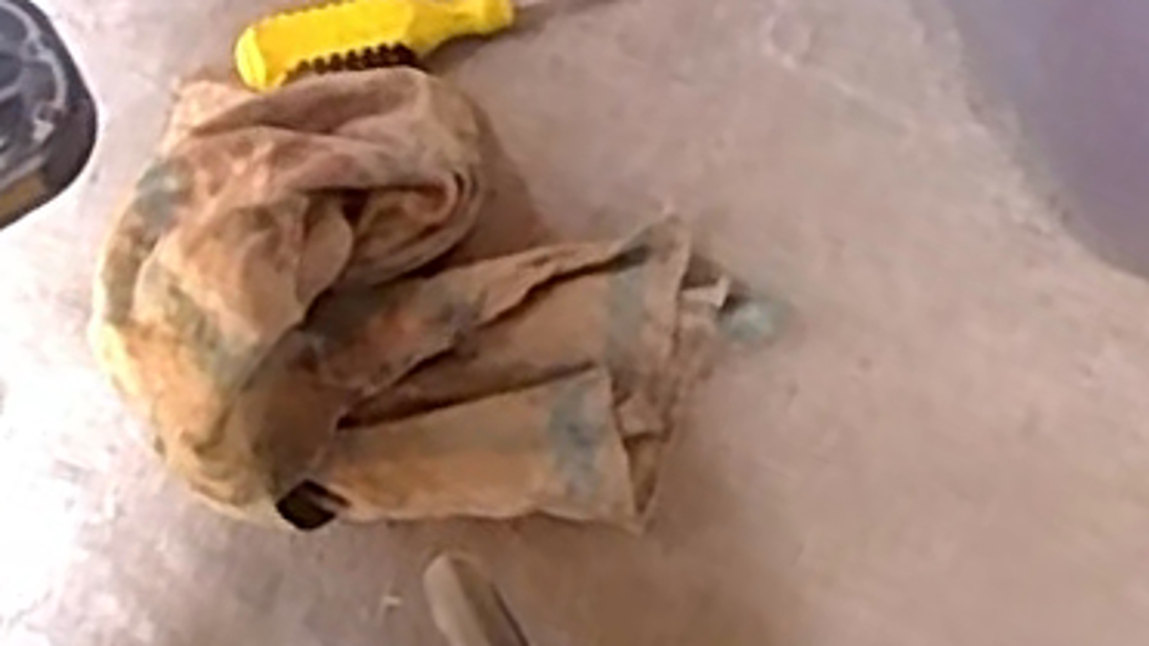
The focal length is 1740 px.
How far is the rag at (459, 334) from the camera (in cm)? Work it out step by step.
Edges: (95, 295), (750, 295)
Real size: about 23.4 cm
Size in the image = 750 - 95 = 655 px
Depth = focal length * real size / size in the image = 1740 * 23.4 / 655 = 62.2 cm
